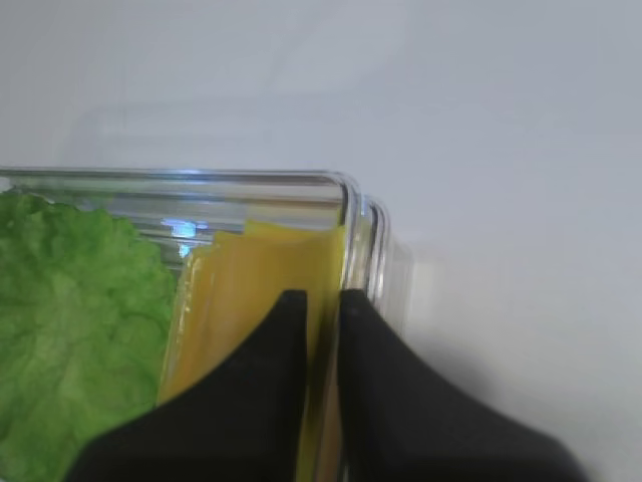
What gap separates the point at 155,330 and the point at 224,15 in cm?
17.2

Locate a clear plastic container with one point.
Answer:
(345, 195)

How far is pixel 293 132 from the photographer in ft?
0.758

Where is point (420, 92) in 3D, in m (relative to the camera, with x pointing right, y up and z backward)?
(0.041, 0.056, -0.207)

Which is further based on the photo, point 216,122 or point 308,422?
point 216,122

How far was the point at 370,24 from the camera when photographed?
22.6 cm

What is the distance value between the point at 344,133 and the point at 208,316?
0.098 meters

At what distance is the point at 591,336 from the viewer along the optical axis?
0.160m

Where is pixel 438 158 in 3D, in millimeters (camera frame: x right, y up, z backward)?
(46, 27, -197)

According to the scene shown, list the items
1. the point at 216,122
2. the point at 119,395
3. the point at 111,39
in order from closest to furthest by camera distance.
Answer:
the point at 119,395 < the point at 216,122 < the point at 111,39

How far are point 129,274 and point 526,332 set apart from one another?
0.160 meters

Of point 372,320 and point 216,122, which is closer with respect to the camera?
point 372,320

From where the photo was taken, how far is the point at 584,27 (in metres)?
0.184

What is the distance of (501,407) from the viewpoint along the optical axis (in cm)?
16.7

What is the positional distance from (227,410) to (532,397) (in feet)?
0.433

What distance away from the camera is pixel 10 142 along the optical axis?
33.2 cm

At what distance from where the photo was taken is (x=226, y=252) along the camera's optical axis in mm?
189

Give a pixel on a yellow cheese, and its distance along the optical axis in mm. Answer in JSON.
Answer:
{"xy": [263, 286], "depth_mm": 171}

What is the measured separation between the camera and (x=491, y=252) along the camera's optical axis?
0.589 ft
